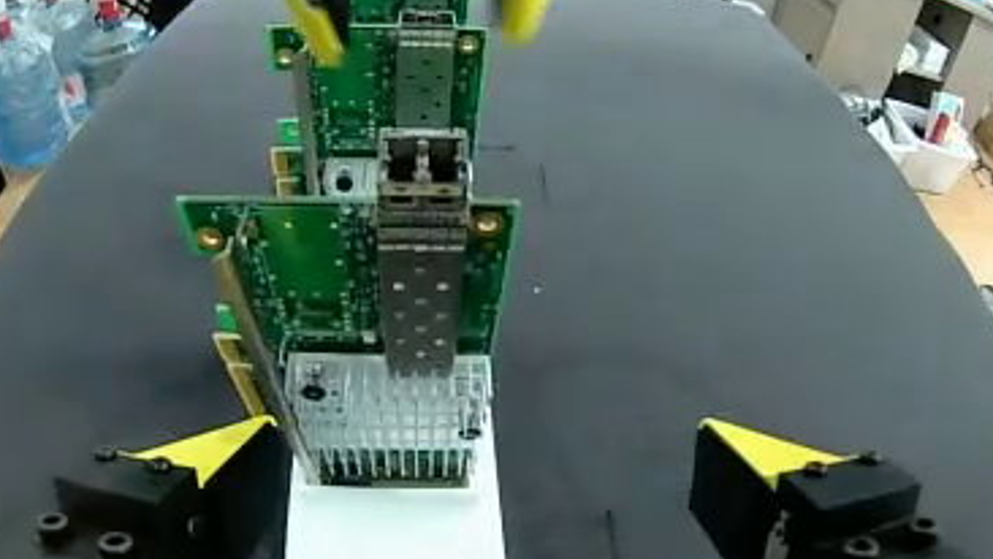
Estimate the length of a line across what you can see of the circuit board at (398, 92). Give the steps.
Physical size ≈ 5.3 cm
Edge pixels: (310, 92), (481, 92)
Apparent size = 481 - 310 = 171 px
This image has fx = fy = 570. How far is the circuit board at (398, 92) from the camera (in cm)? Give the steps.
Distance = focal length × physical size / apparent size = 570 × 5.3 / 171 = 17.7 cm
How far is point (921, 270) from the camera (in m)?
0.326
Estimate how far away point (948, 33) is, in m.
1.694
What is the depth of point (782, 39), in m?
0.602
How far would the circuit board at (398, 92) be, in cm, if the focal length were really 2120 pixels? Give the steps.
Distance = focal length × physical size / apparent size = 2120 × 5.3 / 171 = 65.7 cm
